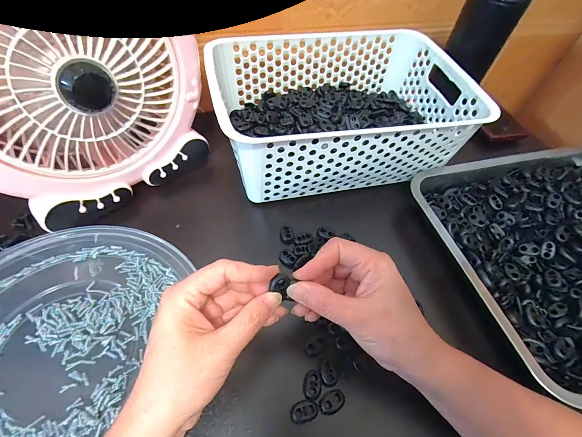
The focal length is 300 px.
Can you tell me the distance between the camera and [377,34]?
451mm

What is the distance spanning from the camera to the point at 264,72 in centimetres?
44.5

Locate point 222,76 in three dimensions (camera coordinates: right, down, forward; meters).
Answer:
(-0.099, -0.204, 0.425)

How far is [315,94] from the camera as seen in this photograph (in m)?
0.45

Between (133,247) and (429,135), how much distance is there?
34.7cm

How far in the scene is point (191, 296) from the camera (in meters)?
0.19

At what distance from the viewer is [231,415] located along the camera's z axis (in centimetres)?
28.2

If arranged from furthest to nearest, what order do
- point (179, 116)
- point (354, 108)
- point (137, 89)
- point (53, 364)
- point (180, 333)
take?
point (354, 108) → point (179, 116) → point (137, 89) → point (53, 364) → point (180, 333)

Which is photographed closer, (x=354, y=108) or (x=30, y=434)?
(x=30, y=434)

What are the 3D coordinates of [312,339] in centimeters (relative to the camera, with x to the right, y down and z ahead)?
(2.0, 11.4, 28.0)

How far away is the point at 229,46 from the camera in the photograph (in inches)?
16.15

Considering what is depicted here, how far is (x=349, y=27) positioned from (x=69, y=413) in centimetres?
59.7

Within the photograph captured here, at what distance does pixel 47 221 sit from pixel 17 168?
5.8cm

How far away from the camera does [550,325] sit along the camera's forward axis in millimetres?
293

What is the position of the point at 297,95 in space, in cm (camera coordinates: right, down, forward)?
(0.9, -18.7, 44.7)

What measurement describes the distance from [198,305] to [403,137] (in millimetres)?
267

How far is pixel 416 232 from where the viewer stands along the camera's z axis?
1.235 feet

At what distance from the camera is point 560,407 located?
0.23 metres

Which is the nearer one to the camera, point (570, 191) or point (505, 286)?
point (505, 286)

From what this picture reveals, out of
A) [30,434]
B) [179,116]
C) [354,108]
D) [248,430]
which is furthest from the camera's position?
[354,108]

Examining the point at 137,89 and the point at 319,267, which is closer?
the point at 319,267

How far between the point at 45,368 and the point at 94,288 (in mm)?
72

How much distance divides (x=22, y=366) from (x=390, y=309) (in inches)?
11.79
